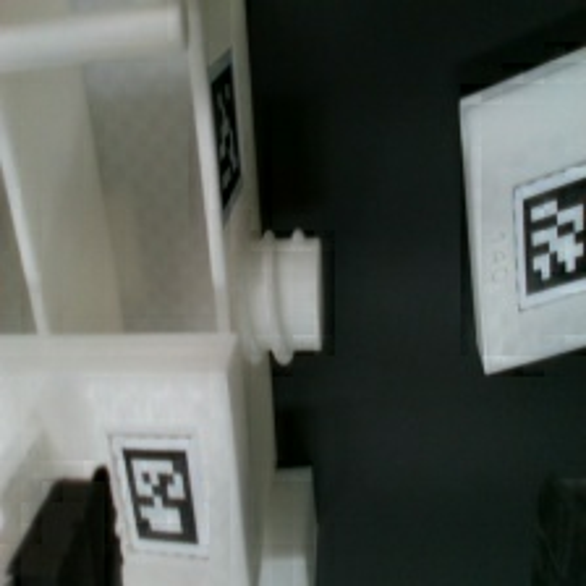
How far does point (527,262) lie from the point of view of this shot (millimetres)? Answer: 137 millimetres
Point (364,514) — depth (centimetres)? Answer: 18.7 centimetres
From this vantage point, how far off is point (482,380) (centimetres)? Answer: 16.4 centimetres
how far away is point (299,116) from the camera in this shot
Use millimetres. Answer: 147 millimetres
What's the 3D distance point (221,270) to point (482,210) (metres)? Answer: 0.085 metres
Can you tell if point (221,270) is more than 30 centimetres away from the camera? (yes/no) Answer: no
